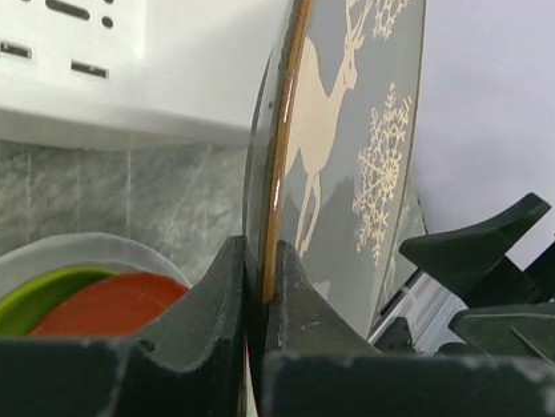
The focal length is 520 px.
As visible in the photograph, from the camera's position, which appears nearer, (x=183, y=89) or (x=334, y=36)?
(x=334, y=36)

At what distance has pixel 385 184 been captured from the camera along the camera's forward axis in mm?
265

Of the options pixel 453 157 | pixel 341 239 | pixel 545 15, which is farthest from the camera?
pixel 453 157

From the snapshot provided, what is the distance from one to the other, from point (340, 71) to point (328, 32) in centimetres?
2.2

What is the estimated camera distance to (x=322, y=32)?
157 millimetres

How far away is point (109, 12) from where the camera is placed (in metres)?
0.367

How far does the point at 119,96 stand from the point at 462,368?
368mm

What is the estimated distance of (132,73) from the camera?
0.377m

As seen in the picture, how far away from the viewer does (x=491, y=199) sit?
0.734 m

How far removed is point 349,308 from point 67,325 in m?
0.152

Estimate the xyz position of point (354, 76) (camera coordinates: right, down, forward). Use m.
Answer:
(0.029, -0.050, 0.196)

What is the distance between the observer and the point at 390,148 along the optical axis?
263mm

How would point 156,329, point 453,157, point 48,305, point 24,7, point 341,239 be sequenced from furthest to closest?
point 453,157
point 24,7
point 48,305
point 341,239
point 156,329

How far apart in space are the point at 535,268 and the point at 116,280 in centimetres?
29.7

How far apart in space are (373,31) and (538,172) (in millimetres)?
572

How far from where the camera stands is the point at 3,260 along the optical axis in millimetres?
289

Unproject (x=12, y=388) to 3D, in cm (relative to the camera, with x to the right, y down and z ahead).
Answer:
(-1.6, 1.1, 3.2)

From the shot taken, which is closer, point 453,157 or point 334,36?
point 334,36

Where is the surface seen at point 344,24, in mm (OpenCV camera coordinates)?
(22, -62, 172)

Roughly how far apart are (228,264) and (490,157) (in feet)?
2.206

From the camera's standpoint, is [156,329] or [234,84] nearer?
[156,329]

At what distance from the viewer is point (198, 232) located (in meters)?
0.444

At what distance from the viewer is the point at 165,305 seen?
335mm
